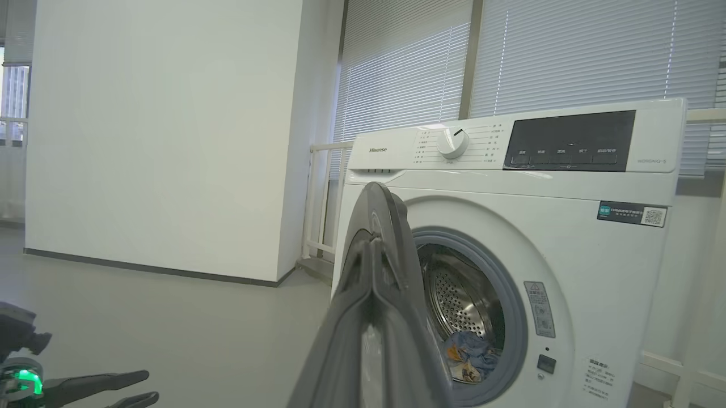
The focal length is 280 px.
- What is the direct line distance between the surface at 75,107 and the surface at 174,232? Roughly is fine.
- 3 feet
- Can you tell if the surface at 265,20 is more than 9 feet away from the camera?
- no
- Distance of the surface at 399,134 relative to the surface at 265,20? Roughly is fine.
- 4 feet
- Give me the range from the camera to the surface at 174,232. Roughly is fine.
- 5 feet
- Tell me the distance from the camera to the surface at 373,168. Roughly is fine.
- 2 feet
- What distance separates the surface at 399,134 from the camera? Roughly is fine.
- 2 feet
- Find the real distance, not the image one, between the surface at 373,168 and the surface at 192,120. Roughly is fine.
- 5 feet
